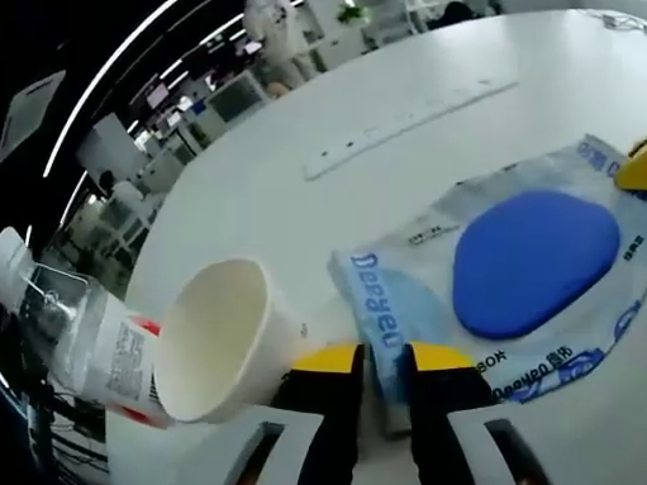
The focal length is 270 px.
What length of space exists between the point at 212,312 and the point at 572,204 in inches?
7.80

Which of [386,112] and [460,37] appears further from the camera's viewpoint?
[460,37]

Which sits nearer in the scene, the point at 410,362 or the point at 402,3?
the point at 410,362

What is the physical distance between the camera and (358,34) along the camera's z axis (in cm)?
228.1

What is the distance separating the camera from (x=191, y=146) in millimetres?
3052

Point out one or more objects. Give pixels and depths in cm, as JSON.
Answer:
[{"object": "blue packet", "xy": [521, 267], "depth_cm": 10.7}, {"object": "paper cup", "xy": [219, 338], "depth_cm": 9.9}, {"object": "table", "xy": [362, 109], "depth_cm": 35.8}]

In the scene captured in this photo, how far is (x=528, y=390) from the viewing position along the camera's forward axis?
3.02 inches

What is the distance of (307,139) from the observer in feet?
1.242

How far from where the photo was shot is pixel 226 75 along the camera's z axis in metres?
1.906

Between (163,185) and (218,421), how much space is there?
3.507m

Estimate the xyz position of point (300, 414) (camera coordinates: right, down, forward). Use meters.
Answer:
(-0.009, 0.050, 0.067)

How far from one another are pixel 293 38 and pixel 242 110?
77.3 centimetres

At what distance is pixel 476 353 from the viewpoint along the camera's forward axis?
101mm

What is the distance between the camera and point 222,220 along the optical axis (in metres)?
0.349

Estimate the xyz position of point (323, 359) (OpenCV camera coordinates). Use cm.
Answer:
(-0.1, 4.5, 9.7)

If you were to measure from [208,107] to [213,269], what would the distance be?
7.504 feet

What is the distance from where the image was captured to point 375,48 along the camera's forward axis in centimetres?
238.0

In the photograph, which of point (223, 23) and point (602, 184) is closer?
point (602, 184)
